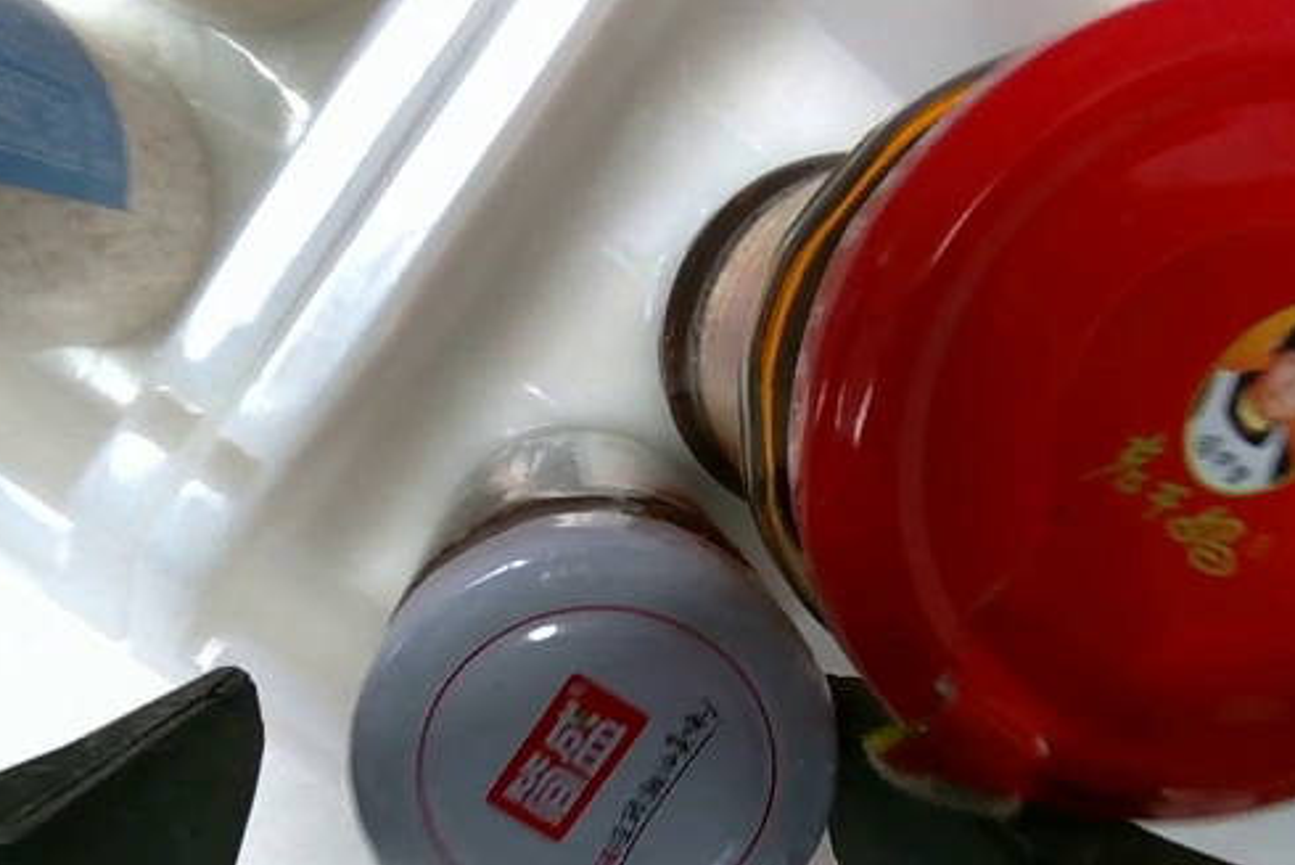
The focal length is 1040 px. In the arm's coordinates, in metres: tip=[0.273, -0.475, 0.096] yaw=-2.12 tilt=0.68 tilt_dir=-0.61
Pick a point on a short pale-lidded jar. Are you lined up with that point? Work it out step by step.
Short pale-lidded jar: pixel (593, 773)
Where the gripper would land if lowered vertically: (534, 695)
Offset right in the image ~ 0.006 m
Offset up in the image ~ 0.001 m
Image right, in the arm's axes = (cos(yaw), sin(yaw)) = (cos(-2.12), sin(-2.12)) = (-0.522, -0.853)
Image up, in the arm's axes = (-sin(yaw), cos(yaw)) = (0.853, -0.522)
Move = offset right * image right + offset up * image up = 0.006 * (-0.522, -0.853) + 0.001 * (0.853, -0.522) = (-0.002, -0.006) m
Target = tip + move = (0.273, -0.475) + (-0.002, -0.006) = (0.271, -0.481) m
Distance to move = sqrt((-0.002)**2 + (-0.006)**2) = 0.006 m
Lined up (within 0.02 m)? 0.006 < 0.02, so yes
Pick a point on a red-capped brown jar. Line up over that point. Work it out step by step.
Red-capped brown jar: pixel (1121, 387)
Where the gripper would land if lowered vertically: (534, 695)
Offset right in the image ~ 0.045 m
Offset up in the image ~ 0.046 m
Image right, in the arm's axes = (cos(yaw), sin(yaw)) = (cos(-2.12), sin(-2.12)) = (-0.522, -0.853)
Image up, in the arm's axes = (-sin(yaw), cos(yaw)) = (0.853, -0.522)
Move = offset right * image right + offset up * image up = 0.045 * (-0.522, -0.853) + 0.046 * (0.853, -0.522) = (0.016, -0.062) m
Target = tip + move = (0.273, -0.475) + (0.016, -0.062) = (0.289, -0.537) m
Distance to move = sqrt(0.016**2 + (-0.062)**2) = 0.064 m
Already lined up (within 0.02 m)? 0.064 >= 0.02, so no
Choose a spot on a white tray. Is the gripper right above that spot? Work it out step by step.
White tray: pixel (405, 173)
Where the gripper would land if lowered vertically: (534, 695)
Offset right in the image ~ -0.016 m
Offset up in the image ~ 0.071 m
Image right, in the arm's axes = (cos(yaw), sin(yaw)) = (cos(-2.12), sin(-2.12)) = (-0.522, -0.853)
Image up, in the arm's axes = (-sin(yaw), cos(yaw)) = (0.853, -0.522)
Move = offset right * image right + offset up * image up = -0.016 * (-0.522, -0.853) + 0.071 * (0.853, -0.522) = (0.069, -0.023) m
Target = tip + move = (0.273, -0.475) + (0.069, -0.023) = (0.342, -0.498) m
Distance to move = sqrt(0.069**2 + (-0.023)**2) = 0.073 m
Lined up (within 0.02 m)? 0.073 >= 0.02, so no
